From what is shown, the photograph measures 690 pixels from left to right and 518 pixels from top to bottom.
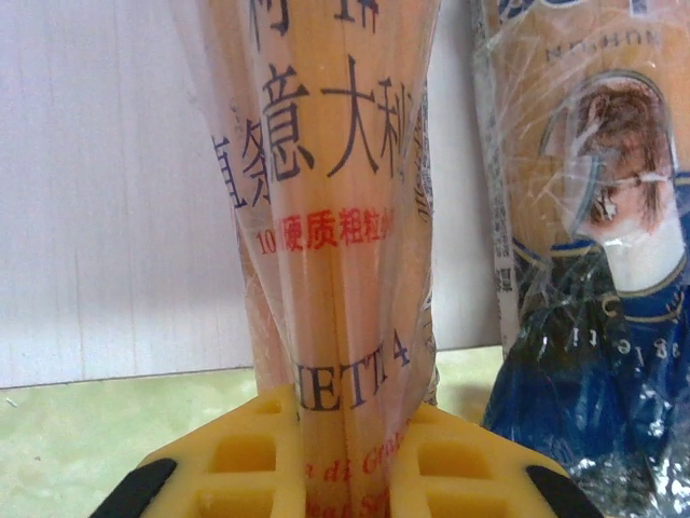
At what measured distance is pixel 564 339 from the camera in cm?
11.0

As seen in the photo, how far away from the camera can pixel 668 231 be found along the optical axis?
107 mm

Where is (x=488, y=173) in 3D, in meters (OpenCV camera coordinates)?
(0.044, -0.026, 0.128)

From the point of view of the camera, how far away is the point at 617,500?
0.343 feet

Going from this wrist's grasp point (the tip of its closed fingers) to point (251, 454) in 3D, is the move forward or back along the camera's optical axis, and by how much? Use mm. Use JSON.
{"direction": "back", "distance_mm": 30}

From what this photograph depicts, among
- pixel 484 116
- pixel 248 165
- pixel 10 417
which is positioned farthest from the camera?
pixel 10 417

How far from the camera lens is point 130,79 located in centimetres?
14.1

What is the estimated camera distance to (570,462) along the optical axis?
0.354ft

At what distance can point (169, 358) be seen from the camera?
0.138m

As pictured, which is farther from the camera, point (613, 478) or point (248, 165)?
point (613, 478)

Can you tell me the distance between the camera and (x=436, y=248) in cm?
14.1

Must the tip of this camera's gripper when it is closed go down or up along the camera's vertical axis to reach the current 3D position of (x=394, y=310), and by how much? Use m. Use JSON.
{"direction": "up", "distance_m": 0.022}

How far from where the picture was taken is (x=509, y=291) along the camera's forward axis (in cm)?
12.1

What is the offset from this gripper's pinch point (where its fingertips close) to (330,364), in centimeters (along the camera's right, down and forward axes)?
(-0.3, -1.6, -4.1)

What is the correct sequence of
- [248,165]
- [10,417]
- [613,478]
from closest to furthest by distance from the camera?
[248,165] < [613,478] < [10,417]

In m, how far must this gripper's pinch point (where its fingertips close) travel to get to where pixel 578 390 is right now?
0.060

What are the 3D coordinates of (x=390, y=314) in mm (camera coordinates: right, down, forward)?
(7, 8, 64)

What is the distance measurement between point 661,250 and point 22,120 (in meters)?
0.195

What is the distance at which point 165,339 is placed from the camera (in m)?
0.139

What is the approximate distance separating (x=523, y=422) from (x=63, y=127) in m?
0.169

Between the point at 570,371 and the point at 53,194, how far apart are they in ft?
0.544

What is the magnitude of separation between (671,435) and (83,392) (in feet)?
0.746

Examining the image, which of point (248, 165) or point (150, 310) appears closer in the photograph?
point (248, 165)

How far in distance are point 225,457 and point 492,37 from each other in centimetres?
12.7

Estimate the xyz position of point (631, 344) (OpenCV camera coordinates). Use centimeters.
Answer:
(7.1, 2.1, 10.4)

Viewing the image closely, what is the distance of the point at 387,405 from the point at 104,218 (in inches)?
4.77

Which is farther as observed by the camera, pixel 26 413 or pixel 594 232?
pixel 26 413
